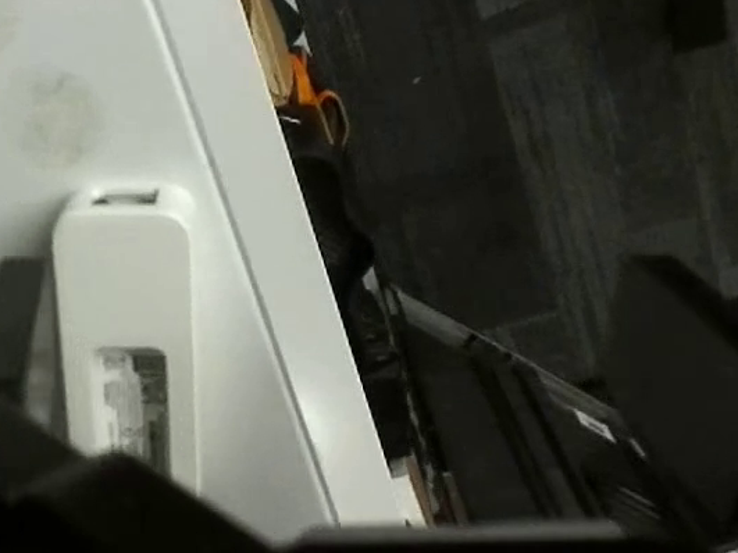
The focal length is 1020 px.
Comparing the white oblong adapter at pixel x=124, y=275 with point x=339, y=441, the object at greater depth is point x=339, y=441.
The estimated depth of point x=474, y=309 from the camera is 1852 millimetres.
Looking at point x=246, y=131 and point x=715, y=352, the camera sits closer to point x=715, y=352.
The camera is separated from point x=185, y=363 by 196 millimetres.
